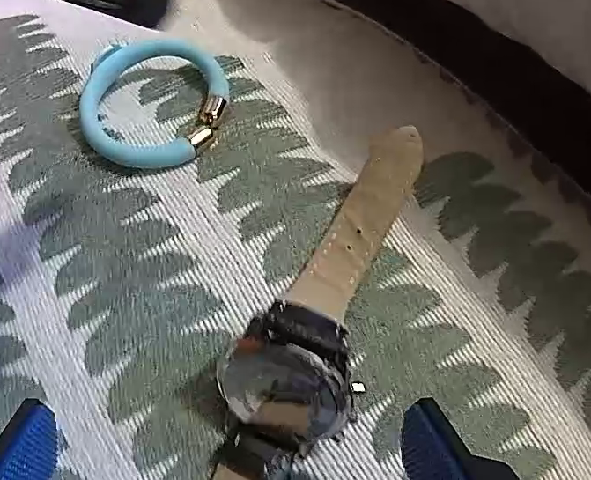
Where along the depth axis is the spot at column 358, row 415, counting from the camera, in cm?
About 15.7cm.
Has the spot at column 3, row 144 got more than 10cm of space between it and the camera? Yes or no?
Yes
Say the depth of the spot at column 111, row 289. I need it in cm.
Maybe 17.4cm.
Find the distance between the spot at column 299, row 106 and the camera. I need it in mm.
I'd say 223mm.
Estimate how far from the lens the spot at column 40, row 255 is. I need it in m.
The camera is 0.179m from the spot at column 40, row 255.
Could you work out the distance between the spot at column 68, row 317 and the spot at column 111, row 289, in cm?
It comes to 1.8cm.
